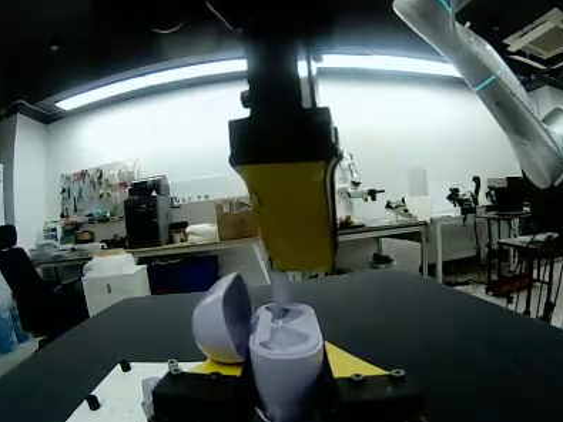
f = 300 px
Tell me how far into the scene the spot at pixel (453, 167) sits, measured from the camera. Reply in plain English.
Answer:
From where the picture was taken, the spot at pixel (453, 167) is about 3.13 m away.
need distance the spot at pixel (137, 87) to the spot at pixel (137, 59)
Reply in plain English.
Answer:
The spot at pixel (137, 59) lies at a distance from the spot at pixel (137, 87) of about 0.34 m.
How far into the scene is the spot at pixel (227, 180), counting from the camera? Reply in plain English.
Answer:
Seen from the camera, the spot at pixel (227, 180) lies at a depth of 3.06 m.
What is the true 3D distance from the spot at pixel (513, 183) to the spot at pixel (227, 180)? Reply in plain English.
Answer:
The direct distance between the spot at pixel (513, 183) and the spot at pixel (227, 180) works out to 3.52 m.
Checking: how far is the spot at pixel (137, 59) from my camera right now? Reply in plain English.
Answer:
In this image, the depth of the spot at pixel (137, 59) is roughly 2.73 m.
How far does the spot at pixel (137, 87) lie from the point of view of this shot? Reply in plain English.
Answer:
The spot at pixel (137, 87) appears at a camera distance of 2.81 m.
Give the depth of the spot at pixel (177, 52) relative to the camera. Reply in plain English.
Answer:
The distance between the lens and the spot at pixel (177, 52) is 2.76 m.
